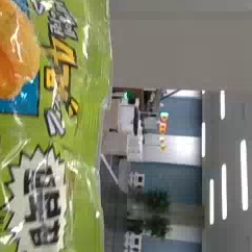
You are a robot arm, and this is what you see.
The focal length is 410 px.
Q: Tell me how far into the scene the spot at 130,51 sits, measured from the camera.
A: roughly 182.5 centimeters
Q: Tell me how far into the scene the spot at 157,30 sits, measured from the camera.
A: roughly 164.4 centimeters
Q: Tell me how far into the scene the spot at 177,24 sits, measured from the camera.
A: roughly 159.7 centimeters
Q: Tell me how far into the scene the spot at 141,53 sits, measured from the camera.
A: roughly 183.2 centimeters
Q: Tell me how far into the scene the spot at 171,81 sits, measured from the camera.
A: roughly 210.4 centimeters
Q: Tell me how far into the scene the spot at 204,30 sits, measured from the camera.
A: roughly 163.5 centimeters
